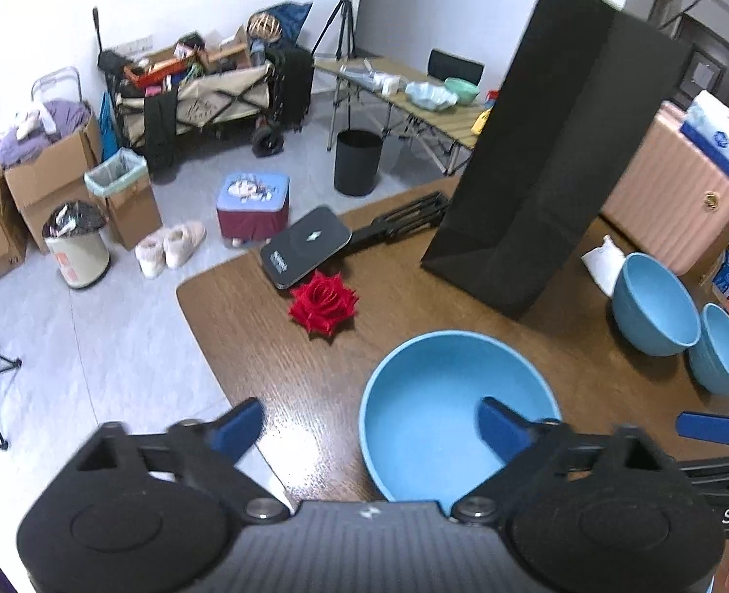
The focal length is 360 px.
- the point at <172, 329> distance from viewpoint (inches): 45.0
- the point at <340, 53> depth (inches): 79.6
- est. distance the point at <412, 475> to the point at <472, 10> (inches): 135.0
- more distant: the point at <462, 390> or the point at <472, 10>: point at <472, 10>
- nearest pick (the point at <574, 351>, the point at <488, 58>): point at <574, 351>
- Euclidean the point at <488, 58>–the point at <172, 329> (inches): 120.5
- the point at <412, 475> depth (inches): 10.0
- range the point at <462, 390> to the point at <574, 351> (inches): 7.1
